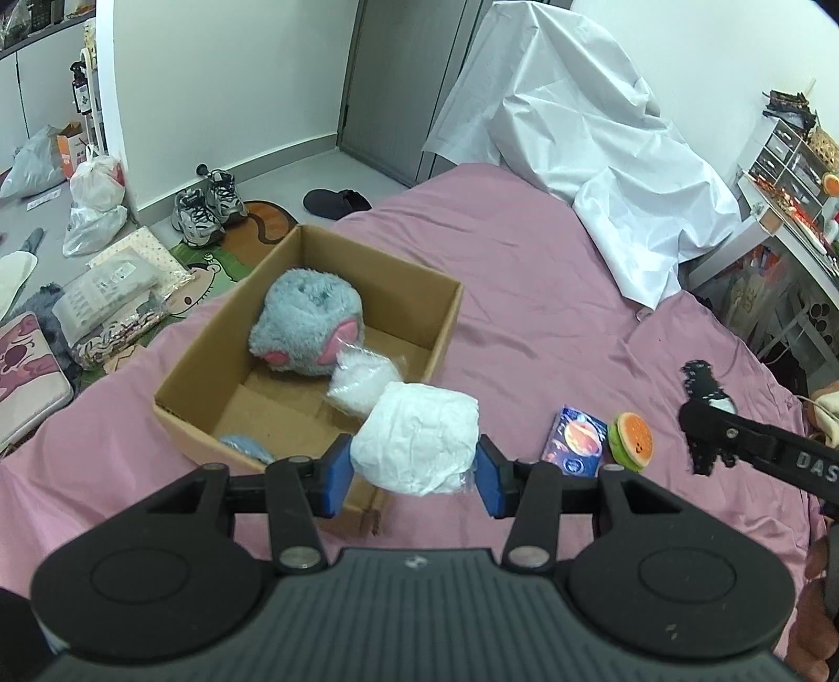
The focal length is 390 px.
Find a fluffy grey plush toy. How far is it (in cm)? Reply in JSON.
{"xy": [313, 311], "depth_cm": 29.4}
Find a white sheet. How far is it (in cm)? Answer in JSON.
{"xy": [549, 100], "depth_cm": 62.8}
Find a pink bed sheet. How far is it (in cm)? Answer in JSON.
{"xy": [546, 334], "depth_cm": 42.7}
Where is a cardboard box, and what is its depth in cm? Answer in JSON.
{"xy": [219, 392], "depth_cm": 28.3}
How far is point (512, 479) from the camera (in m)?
0.10
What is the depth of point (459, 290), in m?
0.31
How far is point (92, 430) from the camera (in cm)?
25.4
